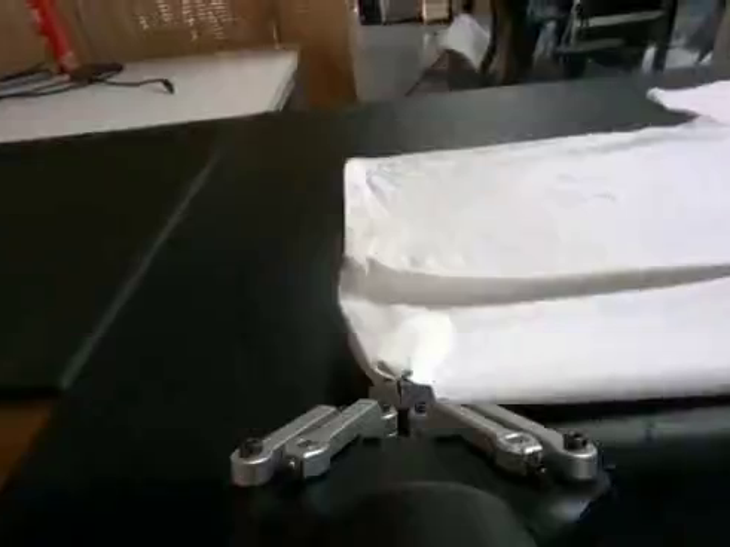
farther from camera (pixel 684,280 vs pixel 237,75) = pixel 237,75
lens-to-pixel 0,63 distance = 145.2 cm
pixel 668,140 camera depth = 46.0 cm
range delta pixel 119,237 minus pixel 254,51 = -72.6 cm
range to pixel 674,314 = 25.1 cm
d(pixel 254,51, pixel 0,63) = 84.7 cm
